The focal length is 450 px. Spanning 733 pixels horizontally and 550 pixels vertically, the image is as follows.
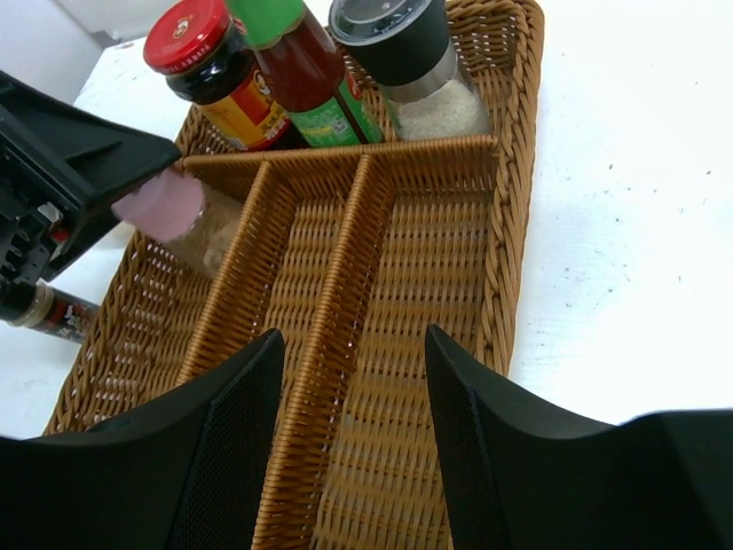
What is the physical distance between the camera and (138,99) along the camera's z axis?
0.575 meters

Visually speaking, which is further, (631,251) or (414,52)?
(631,251)

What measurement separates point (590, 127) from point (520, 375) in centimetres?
18.0

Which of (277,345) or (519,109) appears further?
(519,109)

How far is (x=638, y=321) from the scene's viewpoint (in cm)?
24.9

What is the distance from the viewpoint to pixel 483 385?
3.64 inches

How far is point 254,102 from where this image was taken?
0.325 metres

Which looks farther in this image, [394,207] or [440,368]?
[394,207]

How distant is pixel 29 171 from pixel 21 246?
3.9 centimetres

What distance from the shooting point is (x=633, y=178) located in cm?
28.3

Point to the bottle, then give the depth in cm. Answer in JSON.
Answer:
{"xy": [172, 212], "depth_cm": 28.9}

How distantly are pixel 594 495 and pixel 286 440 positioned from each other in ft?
0.689

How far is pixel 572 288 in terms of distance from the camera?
0.270 metres

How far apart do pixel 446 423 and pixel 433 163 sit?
21.3 centimetres

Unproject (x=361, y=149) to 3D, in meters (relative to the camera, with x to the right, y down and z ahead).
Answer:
(-0.005, -0.085, 0.297)

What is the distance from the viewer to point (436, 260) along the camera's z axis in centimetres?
30.2

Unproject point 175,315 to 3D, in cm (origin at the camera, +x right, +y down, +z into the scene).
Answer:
(-15.9, 3.0, 37.1)

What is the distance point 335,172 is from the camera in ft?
1.071
